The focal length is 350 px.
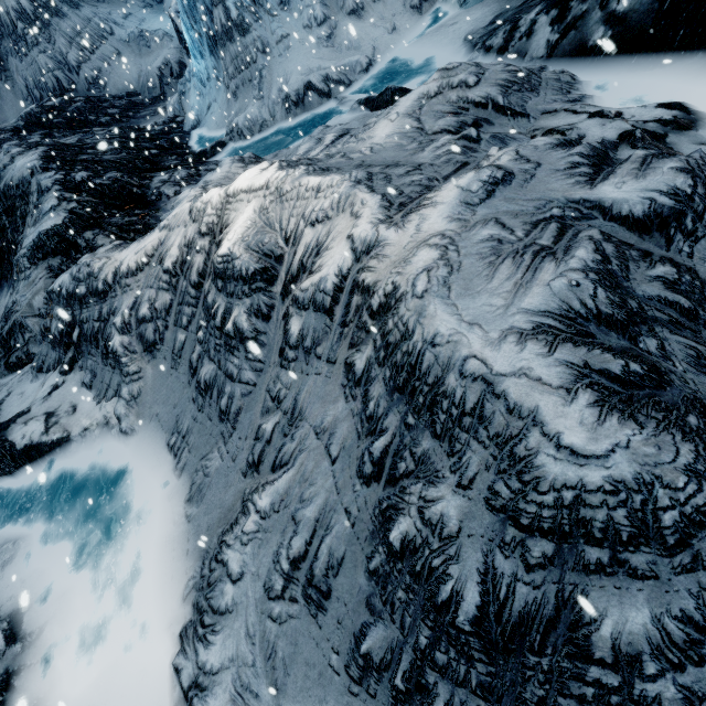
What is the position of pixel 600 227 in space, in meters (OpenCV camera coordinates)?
(1.96, -0.99, 2.79)

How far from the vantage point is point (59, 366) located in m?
7.34

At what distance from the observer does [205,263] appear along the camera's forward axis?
17.0 ft

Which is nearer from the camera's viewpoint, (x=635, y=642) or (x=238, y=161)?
(x=635, y=642)

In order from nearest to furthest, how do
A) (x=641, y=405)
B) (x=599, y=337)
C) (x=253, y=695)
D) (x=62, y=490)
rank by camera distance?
(x=641, y=405) → (x=599, y=337) → (x=253, y=695) → (x=62, y=490)

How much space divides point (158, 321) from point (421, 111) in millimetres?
5384

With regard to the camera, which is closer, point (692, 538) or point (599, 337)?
point (692, 538)

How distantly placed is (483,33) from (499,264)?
8.30m

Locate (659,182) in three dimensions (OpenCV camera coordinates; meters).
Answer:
(2.36, -1.31, 2.72)

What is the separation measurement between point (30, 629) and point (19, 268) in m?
7.98

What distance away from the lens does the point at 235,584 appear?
3.16 metres

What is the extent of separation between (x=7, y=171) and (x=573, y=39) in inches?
546

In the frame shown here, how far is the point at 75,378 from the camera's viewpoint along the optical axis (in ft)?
22.8

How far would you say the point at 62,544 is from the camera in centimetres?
514

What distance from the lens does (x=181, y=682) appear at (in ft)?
10.3

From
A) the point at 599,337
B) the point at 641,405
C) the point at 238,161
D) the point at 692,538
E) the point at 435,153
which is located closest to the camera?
the point at 692,538

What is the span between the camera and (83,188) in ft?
28.6

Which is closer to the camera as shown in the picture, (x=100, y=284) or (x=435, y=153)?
(x=435, y=153)

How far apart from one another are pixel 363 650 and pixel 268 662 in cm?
101

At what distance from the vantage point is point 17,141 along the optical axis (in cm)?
1440

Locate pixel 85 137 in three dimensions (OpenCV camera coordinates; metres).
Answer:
(-9.99, -8.06, 13.19)

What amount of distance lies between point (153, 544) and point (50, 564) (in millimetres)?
1914

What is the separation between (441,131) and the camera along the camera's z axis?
522cm
